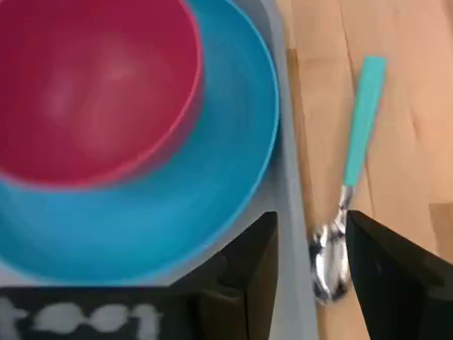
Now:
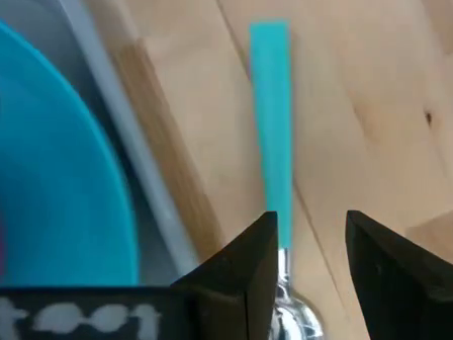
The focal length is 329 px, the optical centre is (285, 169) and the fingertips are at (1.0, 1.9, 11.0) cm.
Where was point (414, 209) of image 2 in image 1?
[438, 193]
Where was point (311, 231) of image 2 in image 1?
[368, 186]
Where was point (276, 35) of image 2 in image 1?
[379, 65]
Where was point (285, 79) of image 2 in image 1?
[378, 89]
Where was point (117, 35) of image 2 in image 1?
[287, 42]
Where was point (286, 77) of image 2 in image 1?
[379, 89]
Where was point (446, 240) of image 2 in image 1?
out of view
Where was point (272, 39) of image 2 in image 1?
[376, 66]
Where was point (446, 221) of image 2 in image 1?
out of view
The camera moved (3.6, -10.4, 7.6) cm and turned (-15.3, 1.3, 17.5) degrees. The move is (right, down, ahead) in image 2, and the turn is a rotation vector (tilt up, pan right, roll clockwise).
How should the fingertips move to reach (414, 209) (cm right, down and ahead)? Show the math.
In image 1: (438, 193)
Lens distortion: small
Without the rotation = (438, 193) rotated by (15.3, -1.3, -17.5) degrees = (421, 58)
Parallax in y = 58 - 209 = -151 px
Pixels from centre = 58 - 169 = -111 px
Depth = (focal length * move down - pixels from centre * move ahead) / parallax = (329 * (-10.4) - (-111) * 7.6) / (-151) = (-3421.6 - (-843.6)) / (-151) = -2578 / (-151) = 17.1 cm
Right of the camera = (x - centre x) * depth / focal length = (414 - 285) * 17.1 / 329 = 6.7 cm
Down from the camera = (y - centre y) * depth / focal length = (209 - 169) * 17.1 / 329 = 2.1 cm
Offset = (right, down, depth) - fingertips = (6.7, 2.1, 17.1) - (1.0, 1.9, 11.0) = (5.7, 0.2, 6.1) cm
Between the fingers? no
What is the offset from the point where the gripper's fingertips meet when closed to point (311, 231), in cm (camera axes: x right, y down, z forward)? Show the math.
In image 1: (368, 186)
Lens distortion: small
Without the rotation = (368, 186) rotated by (15.3, -1.3, -17.5) degrees = (350, 73)
Parallax in y = 73 - 231 = -158 px
Pixels from centre = 73 - 169 = -96 px
Depth = (focal length * move down - pixels from centre * move ahead) / parallax = (329 * (-10.4) - (-96) * 7.6) / (-158) = (-3421.6 - (-729.6)) / (-158) = -2692 / (-158) = 17.0 cm
Right of the camera = (x - centre x) * depth / focal length = (311 - 285) * 17.0 / 329 = 1.3 cm
Down from the camera = (y - centre y) * depth / focal length = (231 - 169) * 17.0 / 329 = 3.2 cm
Offset = (right, down, depth) - fingertips = (1.3, 3.2, 17.0) - (1.0, 1.9, 11.0) = (0.3, 1.3, 6.0) cm
Between the fingers? no
